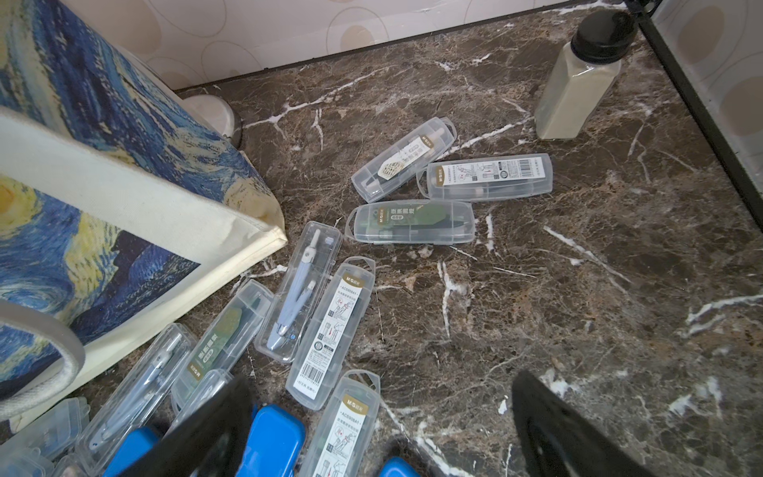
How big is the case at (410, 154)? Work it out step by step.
Real span ≈ 13.8 cm
Edges: (359, 193), (452, 123)
Apparent span = sqrt((452 - 359)^2 + (193 - 123)^2) = 116 px
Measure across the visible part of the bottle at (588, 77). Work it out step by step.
Real span ≈ 4.9 cm
Edges: (556, 63), (608, 87)
Apparent span = sqrt((608 - 556)^2 + (87 - 63)^2) = 57 px
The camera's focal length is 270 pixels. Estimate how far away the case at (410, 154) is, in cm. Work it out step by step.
Depth = focal length * real span / apparent span = 270 * 13.8 / 116 = 32.1 cm
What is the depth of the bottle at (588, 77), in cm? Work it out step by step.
Depth = focal length * real span / apparent span = 270 * 4.9 / 57 = 23.2 cm
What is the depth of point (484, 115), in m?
0.334
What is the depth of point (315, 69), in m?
0.414
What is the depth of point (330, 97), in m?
0.389
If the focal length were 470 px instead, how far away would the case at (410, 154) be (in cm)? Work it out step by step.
Depth = focal length * real span / apparent span = 470 * 13.8 / 116 = 55.9 cm
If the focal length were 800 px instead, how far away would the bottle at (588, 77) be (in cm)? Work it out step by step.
Depth = focal length * real span / apparent span = 800 * 4.9 / 57 = 68.8 cm
